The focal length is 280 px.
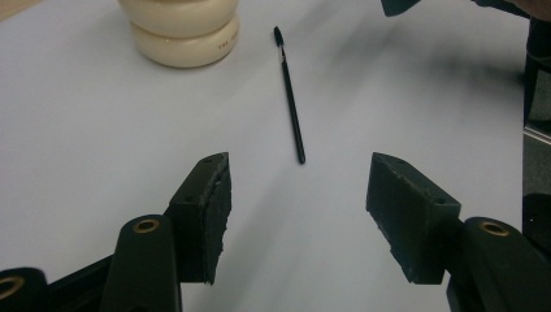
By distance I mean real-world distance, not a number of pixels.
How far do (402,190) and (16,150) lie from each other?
0.263 m

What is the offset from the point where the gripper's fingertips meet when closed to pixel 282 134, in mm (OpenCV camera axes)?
(-4, -26, 125)

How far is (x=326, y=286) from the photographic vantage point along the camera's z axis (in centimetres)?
18.0

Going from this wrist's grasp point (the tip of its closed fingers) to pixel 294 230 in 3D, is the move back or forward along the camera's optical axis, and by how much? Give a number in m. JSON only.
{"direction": "forward", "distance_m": 0.083}

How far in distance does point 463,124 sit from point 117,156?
303 millimetres

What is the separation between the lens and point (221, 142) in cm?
22.9

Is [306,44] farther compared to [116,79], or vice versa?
[306,44]

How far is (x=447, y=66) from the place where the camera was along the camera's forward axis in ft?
1.005

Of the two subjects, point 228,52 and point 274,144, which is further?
point 228,52

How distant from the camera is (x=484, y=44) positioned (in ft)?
1.095

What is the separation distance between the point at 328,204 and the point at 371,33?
0.224 m

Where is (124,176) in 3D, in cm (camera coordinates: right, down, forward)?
(-11.1, 1.5, 20.6)

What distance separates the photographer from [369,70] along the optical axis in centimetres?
29.0

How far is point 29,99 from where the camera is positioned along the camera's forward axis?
23.3 cm

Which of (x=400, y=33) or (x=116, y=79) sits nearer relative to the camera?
(x=116, y=79)

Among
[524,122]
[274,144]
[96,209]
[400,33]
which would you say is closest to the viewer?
[96,209]

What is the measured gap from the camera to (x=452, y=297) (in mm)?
67

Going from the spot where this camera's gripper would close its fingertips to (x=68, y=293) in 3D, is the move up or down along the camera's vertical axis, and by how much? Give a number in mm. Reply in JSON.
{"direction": "down", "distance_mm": 21}

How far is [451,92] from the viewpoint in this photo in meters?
0.285

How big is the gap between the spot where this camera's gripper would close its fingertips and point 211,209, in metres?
0.047

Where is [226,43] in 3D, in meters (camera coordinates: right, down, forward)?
(-0.045, -0.105, 0.261)

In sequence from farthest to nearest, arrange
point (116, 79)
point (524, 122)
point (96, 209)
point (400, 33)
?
point (400, 33) > point (524, 122) > point (116, 79) > point (96, 209)

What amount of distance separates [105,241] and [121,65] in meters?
0.165

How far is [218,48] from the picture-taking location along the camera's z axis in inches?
10.16

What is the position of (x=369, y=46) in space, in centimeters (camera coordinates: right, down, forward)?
(10.4, -12.2, 31.2)

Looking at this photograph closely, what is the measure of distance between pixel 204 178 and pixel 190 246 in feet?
0.065

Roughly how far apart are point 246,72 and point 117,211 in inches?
6.48
